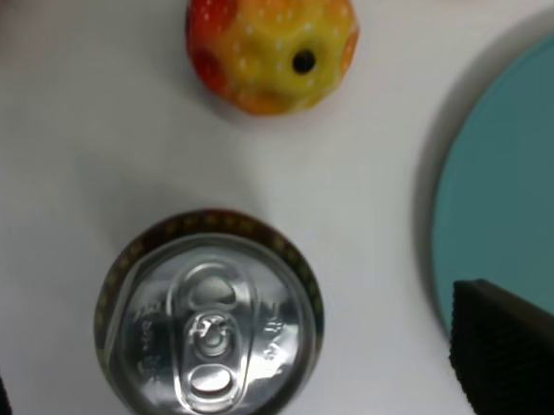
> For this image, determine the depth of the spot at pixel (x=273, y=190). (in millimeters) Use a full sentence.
In this image, the depth of the spot at pixel (x=273, y=190) is roughly 219 millimeters.
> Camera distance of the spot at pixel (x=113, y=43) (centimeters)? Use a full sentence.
Measured from the camera, the spot at pixel (x=113, y=43) is 22.3 centimeters away.
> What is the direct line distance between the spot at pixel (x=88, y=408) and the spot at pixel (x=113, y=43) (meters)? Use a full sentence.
The straight-line distance between the spot at pixel (x=88, y=408) and the spot at pixel (x=113, y=43) is 0.139 meters.
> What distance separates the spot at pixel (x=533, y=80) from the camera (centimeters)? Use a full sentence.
Measured from the camera, the spot at pixel (x=533, y=80) is 22.2 centimeters away.
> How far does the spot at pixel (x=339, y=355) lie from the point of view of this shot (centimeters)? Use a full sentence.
Measured from the camera, the spot at pixel (x=339, y=355) is 21.6 centimeters away.
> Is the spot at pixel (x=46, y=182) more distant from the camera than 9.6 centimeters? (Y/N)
Y.
